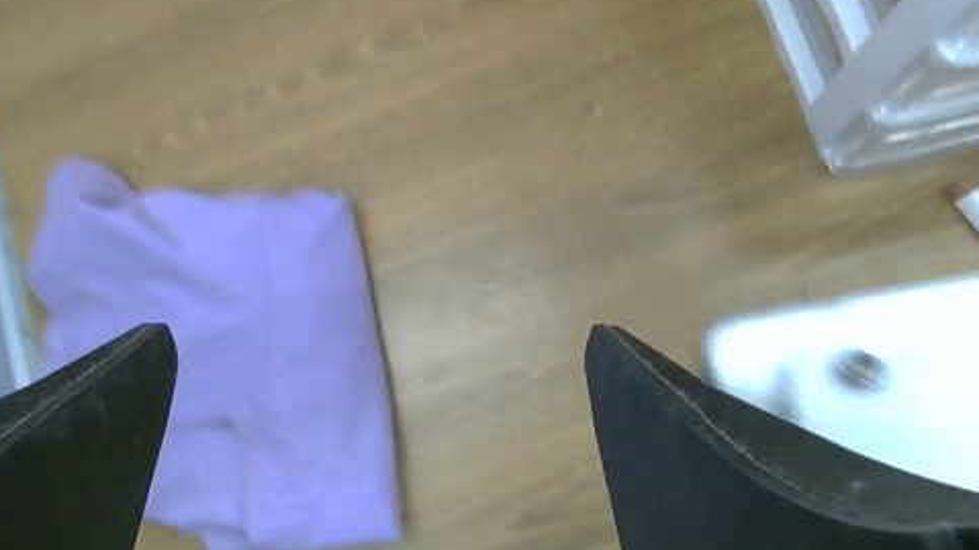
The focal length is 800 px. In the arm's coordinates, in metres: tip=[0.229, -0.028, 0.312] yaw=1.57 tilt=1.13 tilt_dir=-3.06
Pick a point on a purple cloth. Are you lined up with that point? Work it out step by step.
Purple cloth: pixel (276, 454)
Going straight down, the gripper lands at: (499, 408)
Error right in the image ≈ -0.112 m
Error up in the image ≈ -0.024 m
Image right, in the arm's axes = (cos(yaw), sin(yaw)) = (cos(1.57), sin(1.57)) = (0.001, 1.000)
Image up, in the arm's axes = (-sin(yaw), cos(yaw)) = (-1.000, 0.001)
Move = error right · image right + error up · image up = -0.112 · (0.001, 1.000) + (-0.024) · (-1.000, 0.001) = (0.024, -0.112) m
Goal = tip + move = (0.229, -0.028) + (0.024, -0.112) = (0.253, -0.140) m
Length of the move = √(0.024² + (-0.112)²) = 0.115 m
Lined up (within 0.02 m)? 0.115 ≥ 0.02, so no
